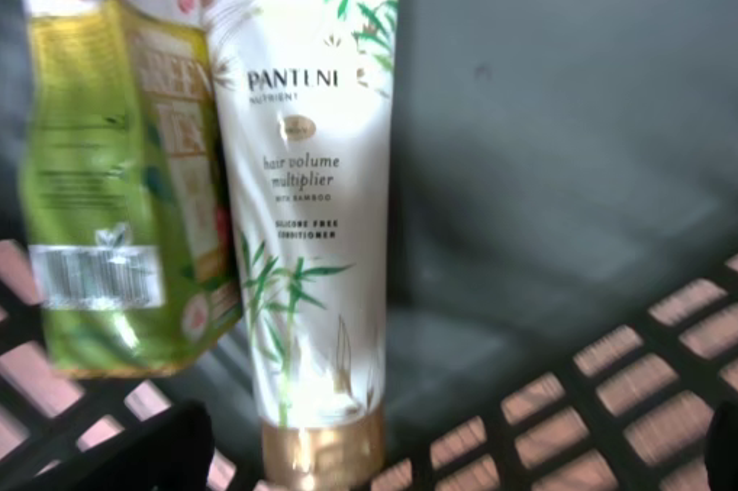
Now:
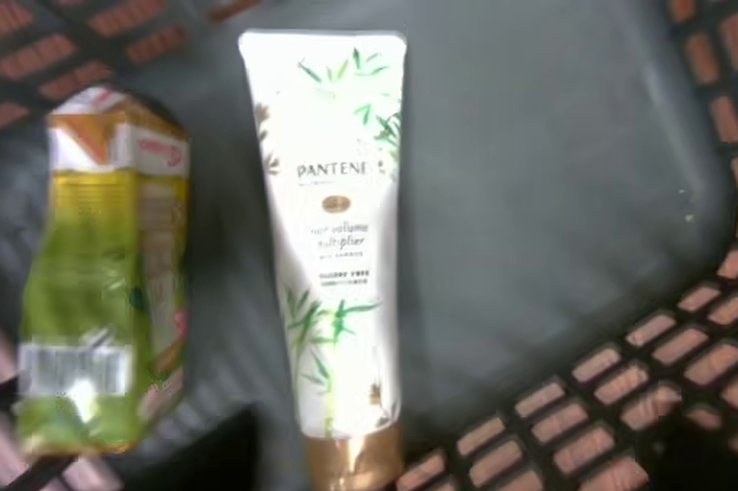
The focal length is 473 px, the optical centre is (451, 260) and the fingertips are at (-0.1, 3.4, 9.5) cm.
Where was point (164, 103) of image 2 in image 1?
out of view
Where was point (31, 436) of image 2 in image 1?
[59, 356]
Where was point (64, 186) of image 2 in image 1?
[41, 34]
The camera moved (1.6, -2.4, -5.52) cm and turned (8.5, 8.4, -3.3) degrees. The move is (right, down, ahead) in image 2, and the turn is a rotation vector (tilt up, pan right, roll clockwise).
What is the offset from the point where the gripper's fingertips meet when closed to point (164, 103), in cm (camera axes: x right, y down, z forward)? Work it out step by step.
Match in image 1: out of view, so can't triangulate
Depth ~ 21.8 cm
Right of the camera ~ -13.4 cm
Down from the camera ~ -7.3 cm
Offset = (right, down, depth) - fingertips = (-13.4, -7.3, 21.8) - (-0.1, 3.4, 9.5) = (-13.3, -10.7, 12.3) cm
Between the fingers? no
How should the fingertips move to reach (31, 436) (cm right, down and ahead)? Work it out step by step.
Match in image 1: (59, 356)
Lens distortion: small
Without the rotation = (59, 356) rotated by (-8.5, -8.4, 3.3) degrees = (-106, 423)
Parallax in x = -106 - 31 = -137 px
Pixels from centre = -106 - 451 = -557 px
Depth = (focal length * move right - pixels from centre * move ahead) / parallax = (473 * 1.6 - (-557) * (-5.52)) / (-137) = (756.8 - 3074.64) / (-137) = -2317.84 / (-137) = 16.9 cm
Right of the camera ~ -15.2 cm
Down from the camera ~ 6.4 cm
Offset = (right, down, depth) - fingertips = (-15.2, 6.4, 16.9) - (-0.1, 3.4, 9.5) = (-15.1, 3.0, 7.4) cm
Between the fingers? no
